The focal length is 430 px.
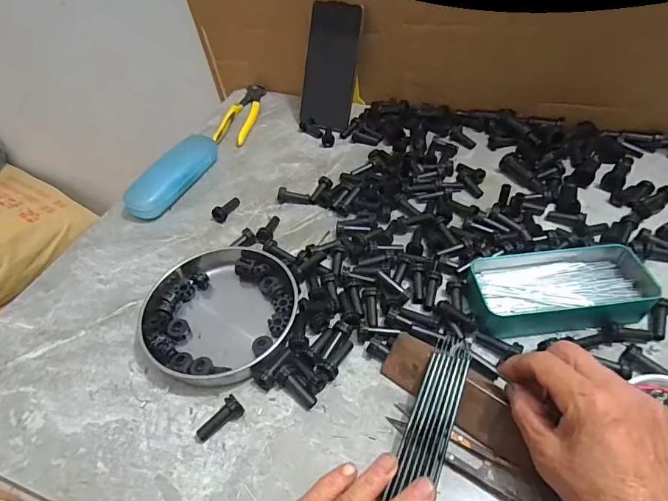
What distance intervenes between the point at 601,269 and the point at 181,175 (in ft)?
1.58

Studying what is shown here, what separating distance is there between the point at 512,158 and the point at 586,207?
10.3 cm

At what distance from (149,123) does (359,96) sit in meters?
1.27

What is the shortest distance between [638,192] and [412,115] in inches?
12.06

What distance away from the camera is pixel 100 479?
328 millimetres

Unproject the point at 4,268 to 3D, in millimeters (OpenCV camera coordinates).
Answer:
(-777, 41, 1024)

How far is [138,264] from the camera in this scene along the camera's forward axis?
0.48 meters

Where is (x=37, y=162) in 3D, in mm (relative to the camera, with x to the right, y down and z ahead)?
(-1044, -312, 1520)

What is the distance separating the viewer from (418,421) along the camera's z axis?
32.2 centimetres

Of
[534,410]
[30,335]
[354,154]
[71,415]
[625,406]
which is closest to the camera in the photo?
[625,406]

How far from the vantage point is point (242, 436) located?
343mm

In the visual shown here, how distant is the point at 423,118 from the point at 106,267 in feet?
1.51

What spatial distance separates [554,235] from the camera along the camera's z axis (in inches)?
17.93

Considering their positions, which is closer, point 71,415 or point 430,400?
point 430,400

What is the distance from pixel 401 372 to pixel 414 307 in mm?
78

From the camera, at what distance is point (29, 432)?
1.168ft

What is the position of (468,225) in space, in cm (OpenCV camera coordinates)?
(14.8, -2.8, 47.9)

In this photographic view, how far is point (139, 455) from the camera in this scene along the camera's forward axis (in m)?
0.34

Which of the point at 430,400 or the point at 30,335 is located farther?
the point at 30,335

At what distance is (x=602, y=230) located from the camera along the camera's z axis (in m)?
0.47

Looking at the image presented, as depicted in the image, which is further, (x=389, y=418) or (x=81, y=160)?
(x=81, y=160)

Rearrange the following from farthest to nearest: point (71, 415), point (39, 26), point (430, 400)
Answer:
1. point (39, 26)
2. point (71, 415)
3. point (430, 400)

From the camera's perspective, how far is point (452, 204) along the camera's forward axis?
0.51 metres
